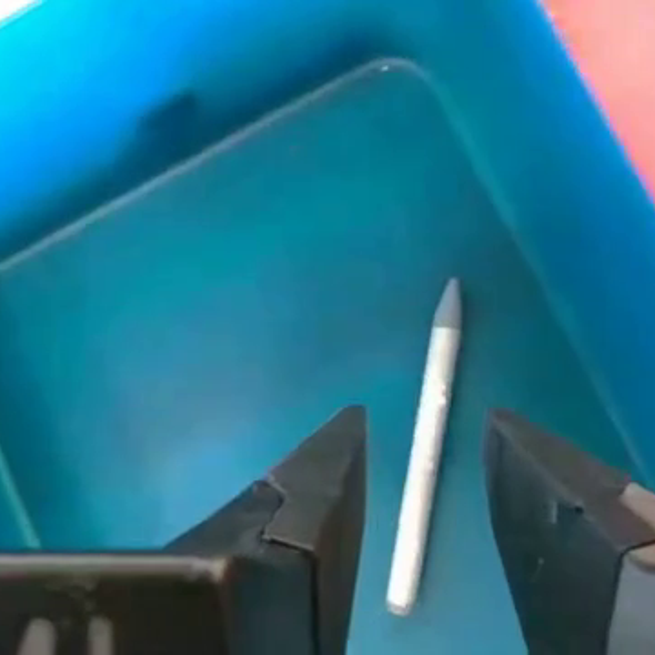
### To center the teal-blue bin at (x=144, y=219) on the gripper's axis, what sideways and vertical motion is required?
8 cm left and 3 cm up

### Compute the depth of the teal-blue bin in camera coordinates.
roughly 18 cm

